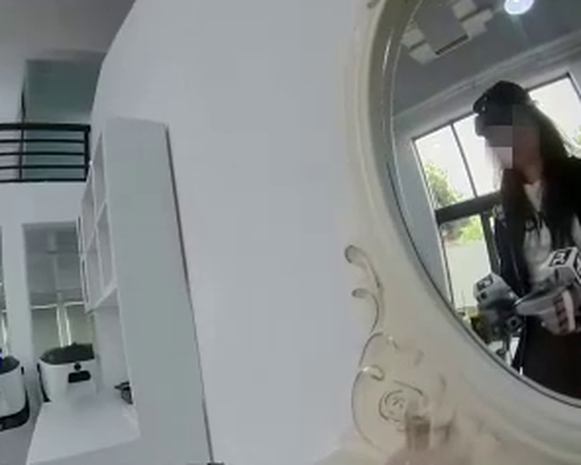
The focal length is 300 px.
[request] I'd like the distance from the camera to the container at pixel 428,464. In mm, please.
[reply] 297 mm
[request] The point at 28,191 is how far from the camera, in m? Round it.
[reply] 2.34 m
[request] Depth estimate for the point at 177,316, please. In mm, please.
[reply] 886 mm
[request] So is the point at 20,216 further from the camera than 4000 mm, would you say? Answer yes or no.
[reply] no
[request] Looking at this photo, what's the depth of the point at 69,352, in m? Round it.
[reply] 1.58 m
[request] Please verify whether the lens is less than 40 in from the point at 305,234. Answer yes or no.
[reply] yes
